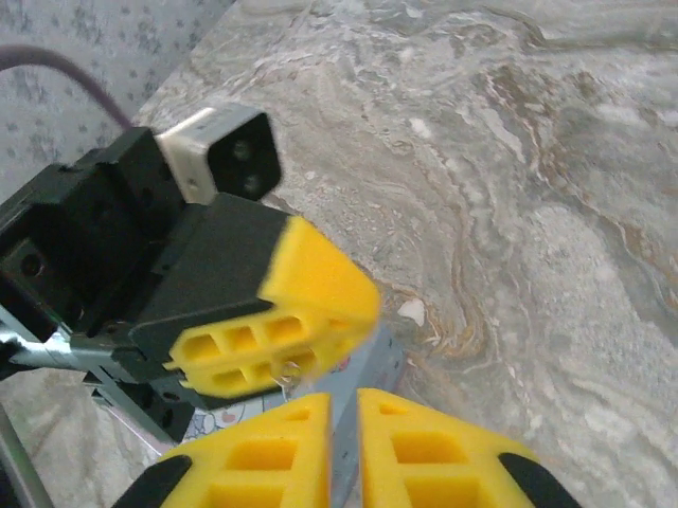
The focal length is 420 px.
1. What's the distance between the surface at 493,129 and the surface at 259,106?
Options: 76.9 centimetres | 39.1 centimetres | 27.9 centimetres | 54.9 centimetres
27.9 centimetres
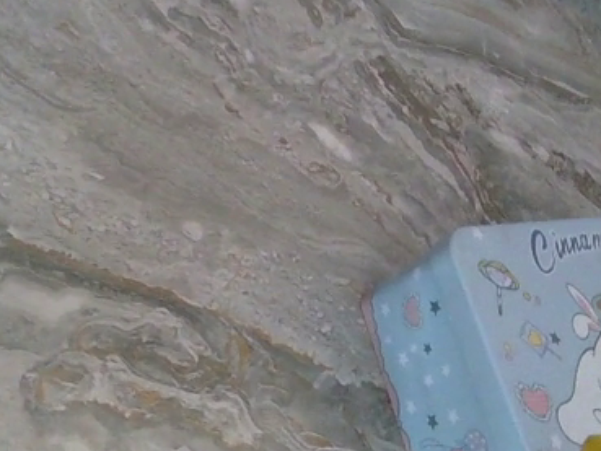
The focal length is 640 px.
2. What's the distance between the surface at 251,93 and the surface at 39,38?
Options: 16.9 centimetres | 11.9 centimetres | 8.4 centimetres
11.9 centimetres
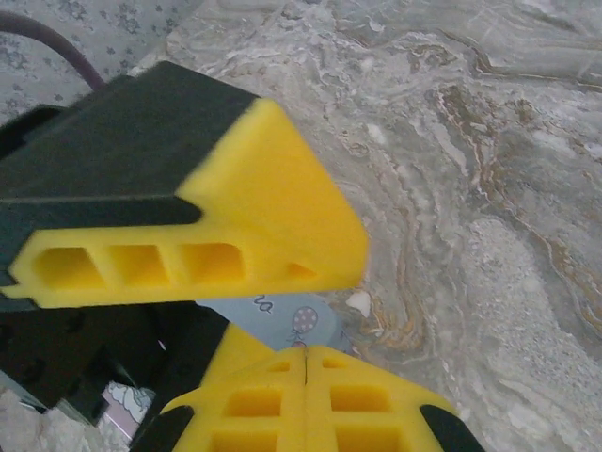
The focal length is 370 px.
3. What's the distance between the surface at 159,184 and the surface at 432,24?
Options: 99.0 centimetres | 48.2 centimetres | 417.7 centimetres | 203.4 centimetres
48.2 centimetres
